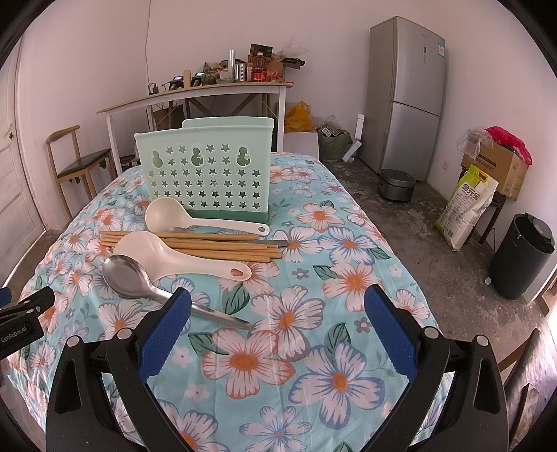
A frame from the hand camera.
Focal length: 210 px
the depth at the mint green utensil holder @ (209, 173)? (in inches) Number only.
9.9

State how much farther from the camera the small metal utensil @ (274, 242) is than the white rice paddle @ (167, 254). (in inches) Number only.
1.8

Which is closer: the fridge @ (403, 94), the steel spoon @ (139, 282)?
steel spoon

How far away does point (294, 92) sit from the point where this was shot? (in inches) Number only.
72.9

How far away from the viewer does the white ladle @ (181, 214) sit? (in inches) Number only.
10.8

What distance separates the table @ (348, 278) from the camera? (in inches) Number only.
8.6

